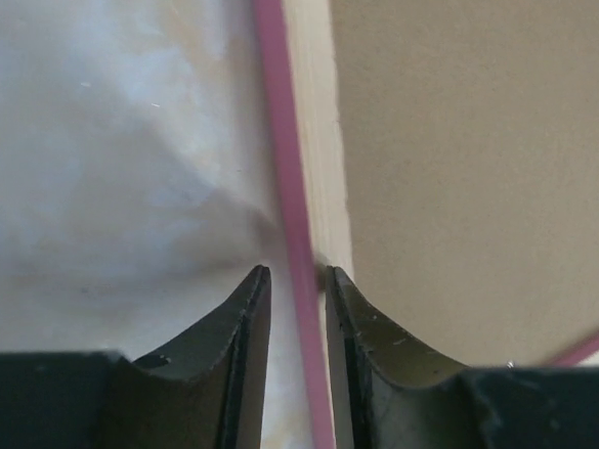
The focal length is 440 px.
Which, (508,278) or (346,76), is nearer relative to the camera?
(346,76)

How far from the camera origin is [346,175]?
167 millimetres

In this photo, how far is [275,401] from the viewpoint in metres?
0.182

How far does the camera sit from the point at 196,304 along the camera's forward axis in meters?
0.154

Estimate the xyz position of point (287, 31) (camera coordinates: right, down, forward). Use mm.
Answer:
(-4, -62, 141)

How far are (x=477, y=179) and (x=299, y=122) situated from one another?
9.7cm

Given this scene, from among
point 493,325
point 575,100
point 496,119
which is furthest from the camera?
point 493,325

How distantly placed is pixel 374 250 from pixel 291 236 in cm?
4.1

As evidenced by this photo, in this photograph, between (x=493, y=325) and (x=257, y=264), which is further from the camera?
(x=493, y=325)

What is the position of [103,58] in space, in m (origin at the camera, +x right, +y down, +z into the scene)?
(-0.054, -0.046, 0.120)

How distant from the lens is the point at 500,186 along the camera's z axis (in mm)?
210

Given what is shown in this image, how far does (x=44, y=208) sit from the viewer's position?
0.123 m

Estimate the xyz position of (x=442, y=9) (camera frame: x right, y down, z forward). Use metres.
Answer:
(0.054, -0.082, 0.166)

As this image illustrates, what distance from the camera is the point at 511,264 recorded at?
0.761 ft

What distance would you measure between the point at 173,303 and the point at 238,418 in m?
0.078

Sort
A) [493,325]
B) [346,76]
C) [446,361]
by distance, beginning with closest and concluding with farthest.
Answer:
[446,361], [346,76], [493,325]

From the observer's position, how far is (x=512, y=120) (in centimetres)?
20.1

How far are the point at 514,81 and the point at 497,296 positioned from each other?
0.358ft

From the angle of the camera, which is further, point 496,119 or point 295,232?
point 496,119

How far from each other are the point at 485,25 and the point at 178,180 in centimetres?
13.7

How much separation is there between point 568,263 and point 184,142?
0.761 ft

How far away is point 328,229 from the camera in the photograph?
169 millimetres

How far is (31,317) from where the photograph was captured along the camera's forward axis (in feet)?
0.425
